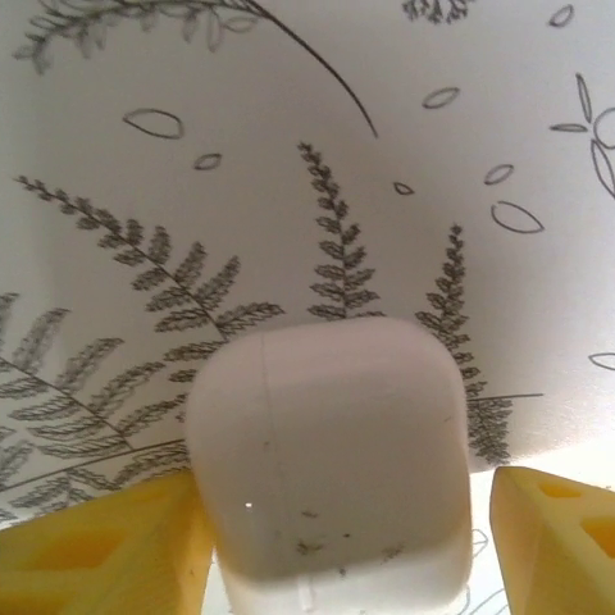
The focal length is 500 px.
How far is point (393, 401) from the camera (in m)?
0.072
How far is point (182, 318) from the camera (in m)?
0.085
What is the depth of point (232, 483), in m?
0.072
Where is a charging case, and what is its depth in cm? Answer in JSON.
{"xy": [327, 449], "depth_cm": 7.2}
